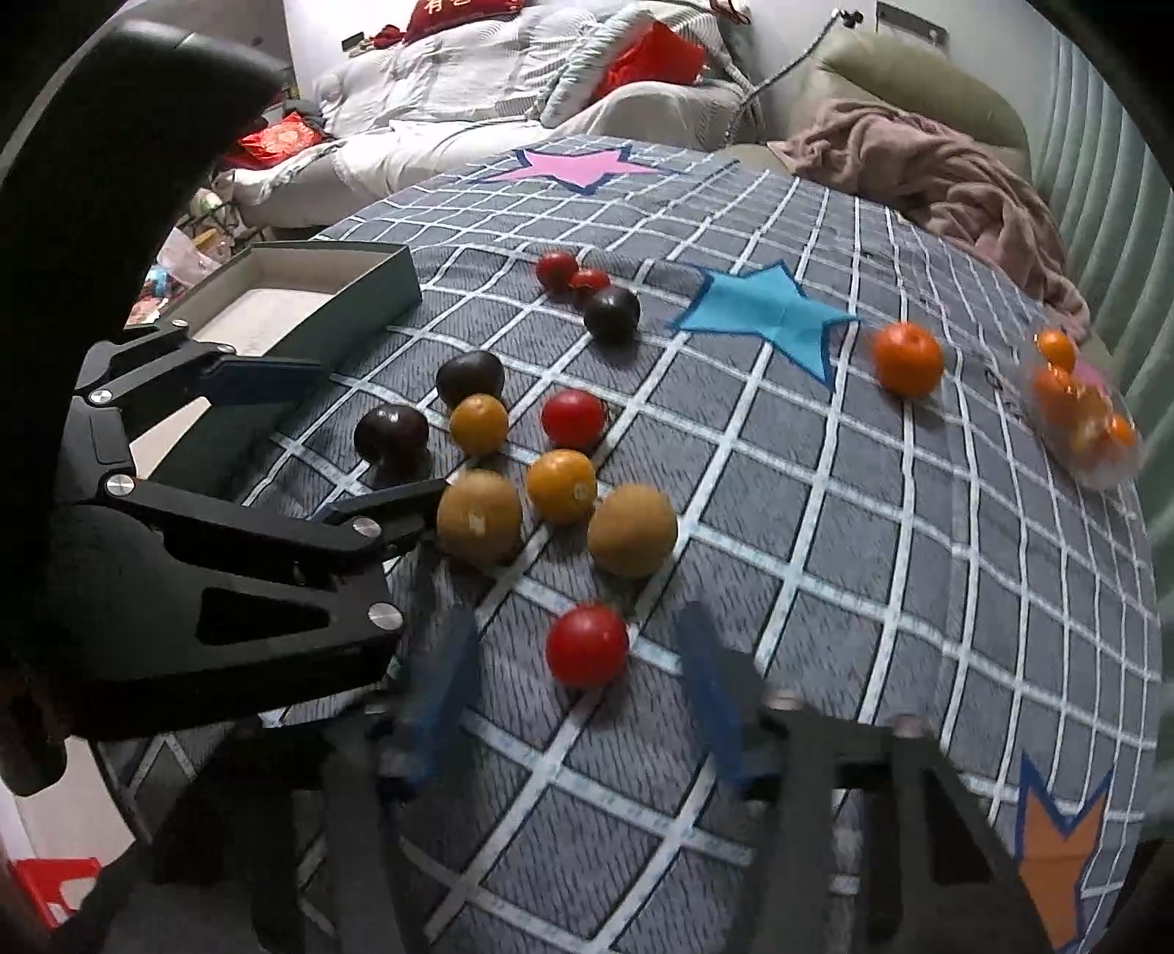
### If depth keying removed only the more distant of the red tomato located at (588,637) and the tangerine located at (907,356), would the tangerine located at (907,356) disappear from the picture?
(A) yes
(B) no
A

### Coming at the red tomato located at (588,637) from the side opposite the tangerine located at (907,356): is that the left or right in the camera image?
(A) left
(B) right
A

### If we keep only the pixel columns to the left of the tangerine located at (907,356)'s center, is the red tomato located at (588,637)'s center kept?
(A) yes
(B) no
A

